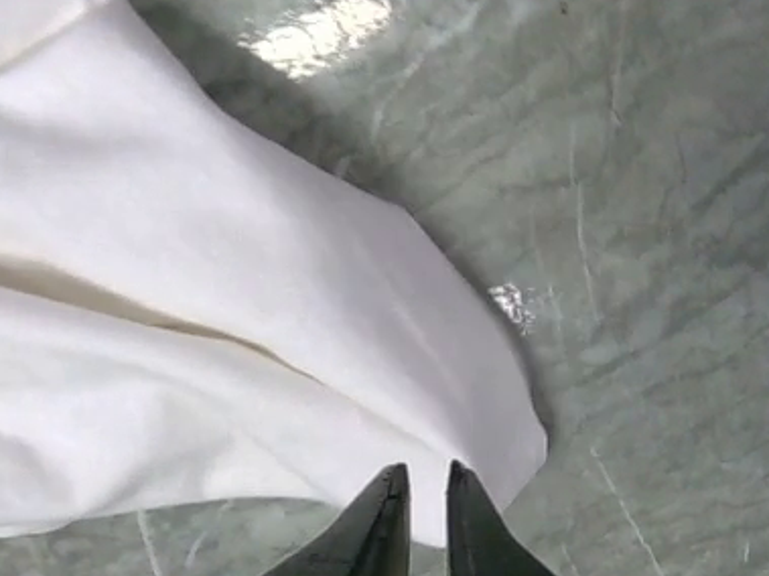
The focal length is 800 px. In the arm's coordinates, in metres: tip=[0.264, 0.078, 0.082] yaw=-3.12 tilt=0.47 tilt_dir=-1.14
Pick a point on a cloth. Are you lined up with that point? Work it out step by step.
Cloth: pixel (80, 301)
Where the gripper would land: (479, 365)
Error right in the picture ≈ -0.097 m
Error up in the picture ≈ 0.017 m
Picture right, in the arm's axes = (cos(yaw), sin(yaw)) = (cos(-3.12), sin(-3.12)) = (-1.000, -0.022)
Picture up, in the arm's axes = (-sin(yaw), cos(yaw)) = (0.022, -1.000)
Move = error right × picture right + error up × picture up = -0.097 × (-1.000, -0.022) + 0.017 × (0.022, -1.000) = (0.097, -0.015) m
Goal = tip + move = (0.264, 0.078) + (0.097, -0.015) = (0.361, 0.063) m
Length of the move = √(0.097² + (-0.015)²) = 0.098 m
Lined up (within 0.02 m)? 0.098 ≥ 0.02, so no
